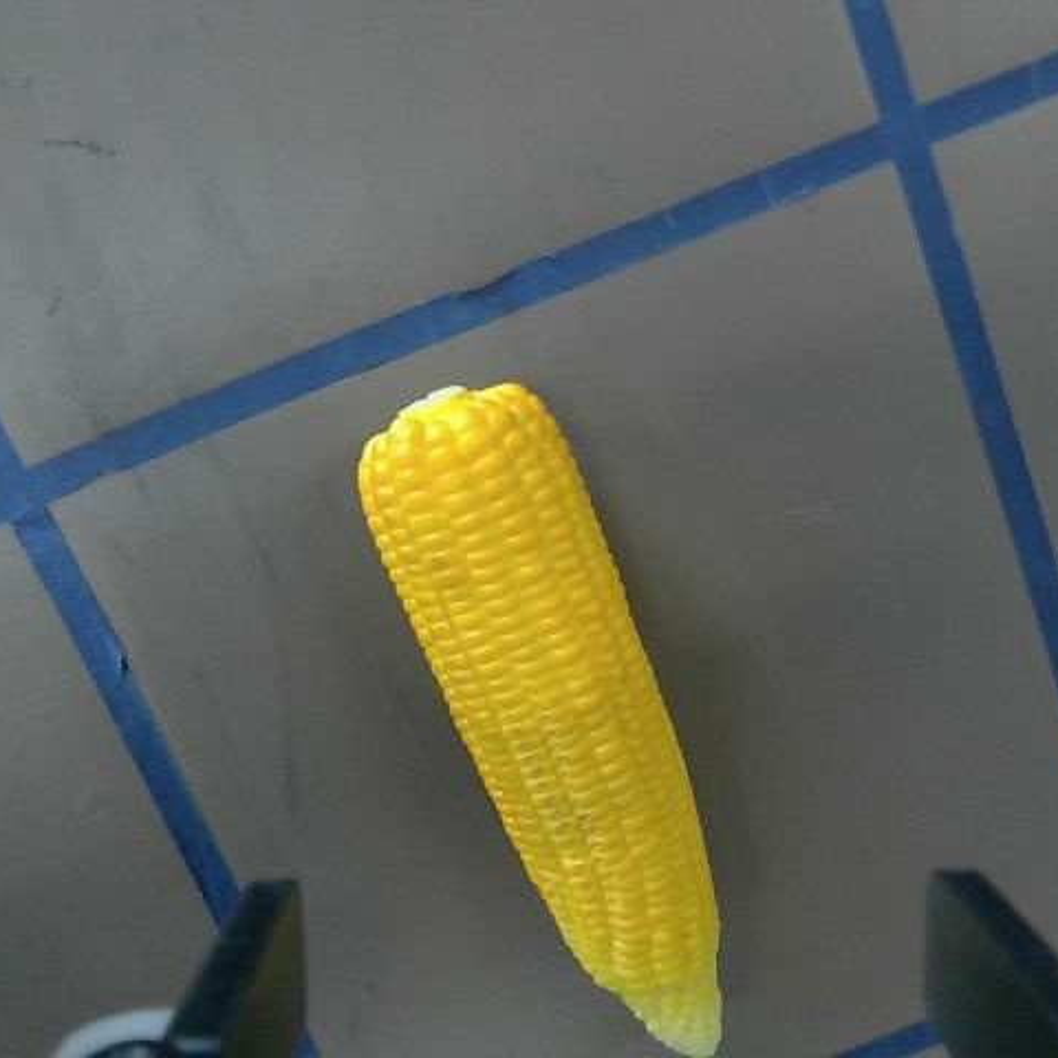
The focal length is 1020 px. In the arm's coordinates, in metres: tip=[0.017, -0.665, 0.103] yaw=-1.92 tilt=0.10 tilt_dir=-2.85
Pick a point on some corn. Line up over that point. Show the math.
Corn: pixel (534, 708)
Where the gripper would land: (563, 734)
Gap right in the picture ≈ -0.006 m
Gap up in the picture ≈ 0.006 m
Picture right, in the arm's axes = (cos(yaw), sin(yaw)) = (cos(-1.92), sin(-1.92)) = (-0.342, -0.940)
Picture up, in the arm's axes = (-sin(yaw), cos(yaw)) = (0.940, -0.342)
Move = gap right · picture right + gap up · picture up = -0.006 · (-0.342, -0.940) + 0.006 · (0.940, -0.342) = (0.008, 0.004) m
Target = tip + move = (0.017, -0.665) + (0.008, 0.004) = (0.025, -0.661) m
Length of the move = √(0.008² + 0.004²) = 0.009 m
Already lined up (within 0.02 m)? 0.009 < 0.02, so yes
